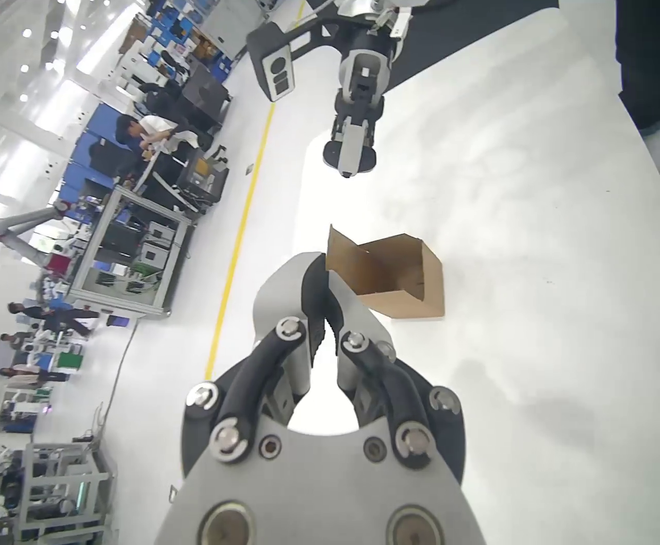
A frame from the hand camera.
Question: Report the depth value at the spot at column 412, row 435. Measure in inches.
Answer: 2.3 in.

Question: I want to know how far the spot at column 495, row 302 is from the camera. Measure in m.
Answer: 0.306 m.

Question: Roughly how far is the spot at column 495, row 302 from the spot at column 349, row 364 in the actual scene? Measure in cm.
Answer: 30.7 cm.

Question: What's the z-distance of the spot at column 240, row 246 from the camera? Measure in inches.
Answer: 85.8 in.

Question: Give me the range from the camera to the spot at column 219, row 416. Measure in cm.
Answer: 6.4 cm.

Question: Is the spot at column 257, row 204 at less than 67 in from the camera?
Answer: Nope.

